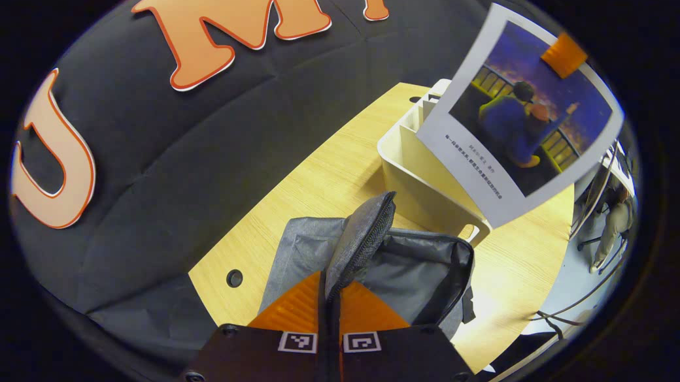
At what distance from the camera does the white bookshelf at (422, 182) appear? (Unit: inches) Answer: 12.2in.
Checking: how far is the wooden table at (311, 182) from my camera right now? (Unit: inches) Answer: 22.8in.
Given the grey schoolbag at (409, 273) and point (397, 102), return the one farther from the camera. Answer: Point (397, 102).
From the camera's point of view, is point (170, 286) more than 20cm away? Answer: Yes.
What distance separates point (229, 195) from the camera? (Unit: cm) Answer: 46.7cm.
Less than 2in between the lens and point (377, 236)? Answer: No.
